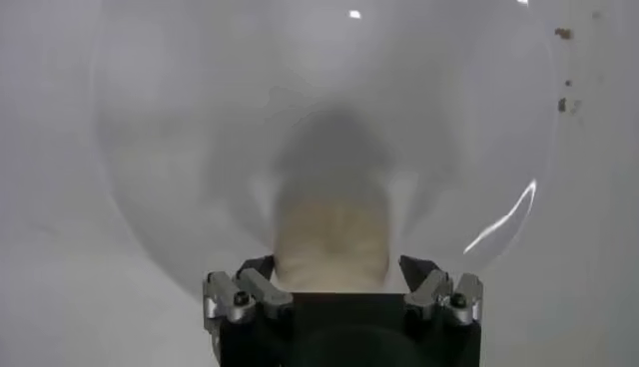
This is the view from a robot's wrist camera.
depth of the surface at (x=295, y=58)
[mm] 236 millimetres from the camera.
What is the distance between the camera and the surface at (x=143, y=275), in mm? Around 238 millimetres.
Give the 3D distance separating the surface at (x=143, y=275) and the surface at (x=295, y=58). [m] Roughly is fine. Close to 0.19 metres.
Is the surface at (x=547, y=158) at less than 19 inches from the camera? Yes
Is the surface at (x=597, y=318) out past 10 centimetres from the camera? Yes
